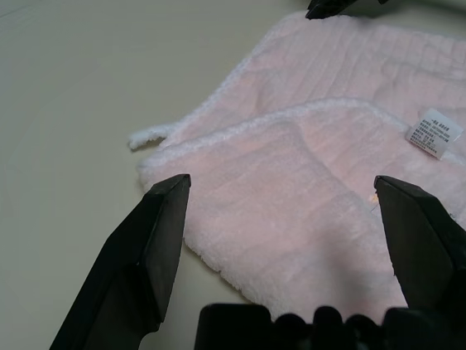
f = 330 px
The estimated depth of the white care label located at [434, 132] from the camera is 229 mm.
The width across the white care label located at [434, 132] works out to 26 mm.
